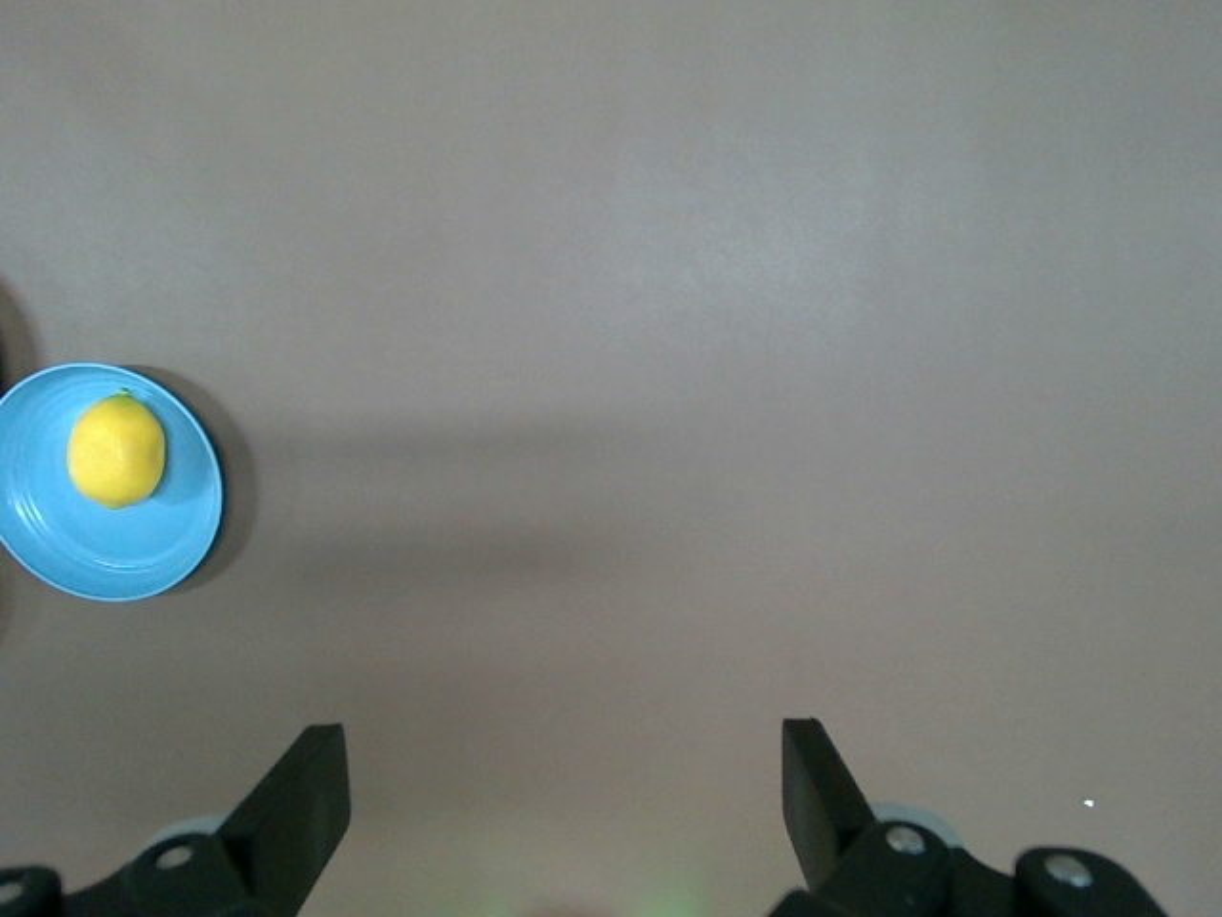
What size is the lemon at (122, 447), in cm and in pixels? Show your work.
Actual size ≈ 7.6 cm
Edge pixels: (80, 490), (154, 416)
Apparent size = √((154 − 80)² + (490 − 416)²) = 105 px
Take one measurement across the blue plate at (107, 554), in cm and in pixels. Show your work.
Actual size ≈ 19.5 cm
Edge pixels: (111, 367), (111, 600)
Apparent size = 600 − 367 = 233 px
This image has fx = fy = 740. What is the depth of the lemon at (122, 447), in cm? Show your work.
Depth = focal length × actual size / apparent size = 740 × 7.6 / 105 = 53.6 cm
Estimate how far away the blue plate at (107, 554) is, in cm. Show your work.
Depth = focal length × actual size / apparent size = 740 × 19.5 / 233 = 61.9 cm
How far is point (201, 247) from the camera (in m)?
0.583
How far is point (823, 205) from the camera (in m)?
0.569
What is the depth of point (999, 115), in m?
0.555
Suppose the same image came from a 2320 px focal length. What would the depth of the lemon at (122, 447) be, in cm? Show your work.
Depth = focal length × actual size / apparent size = 2320 × 7.6 / 105 = 167.9 cm
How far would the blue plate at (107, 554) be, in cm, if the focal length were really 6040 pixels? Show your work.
Depth = focal length × actual size / apparent size = 6040 × 19.5 / 233 = 505.5 cm
